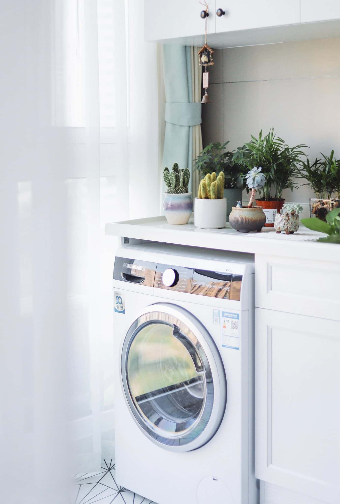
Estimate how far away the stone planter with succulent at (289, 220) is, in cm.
162.4
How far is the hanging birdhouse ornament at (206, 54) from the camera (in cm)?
198.5
